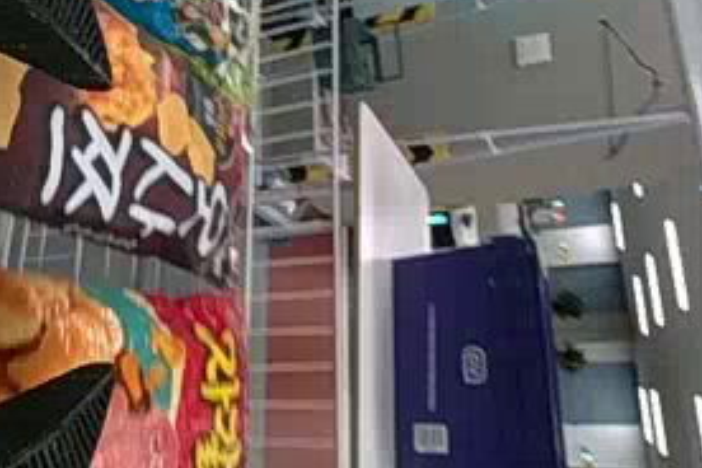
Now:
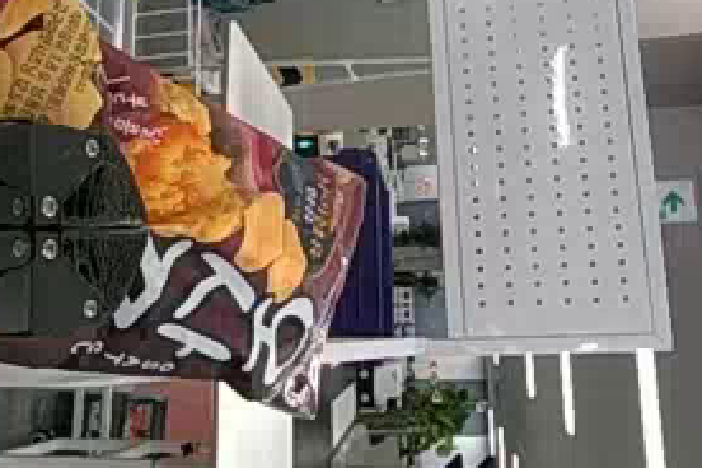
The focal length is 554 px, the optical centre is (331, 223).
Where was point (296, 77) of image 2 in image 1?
[427, 153]
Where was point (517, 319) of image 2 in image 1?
out of view
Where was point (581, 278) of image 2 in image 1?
out of view
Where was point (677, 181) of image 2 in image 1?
out of view
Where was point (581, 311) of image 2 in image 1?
out of view
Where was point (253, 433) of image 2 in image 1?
out of view
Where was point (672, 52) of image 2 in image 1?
out of view
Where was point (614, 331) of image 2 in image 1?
out of view
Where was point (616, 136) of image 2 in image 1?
out of view
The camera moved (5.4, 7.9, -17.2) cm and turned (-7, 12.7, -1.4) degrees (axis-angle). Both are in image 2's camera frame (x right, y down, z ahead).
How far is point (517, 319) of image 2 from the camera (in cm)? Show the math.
Match in image 1: out of view, so can't triangulate
Estimated depth ≈ 49.6 cm
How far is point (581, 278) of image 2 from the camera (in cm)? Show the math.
Match in image 1: out of view, so can't triangulate
Estimated depth ≈ 49.0 cm
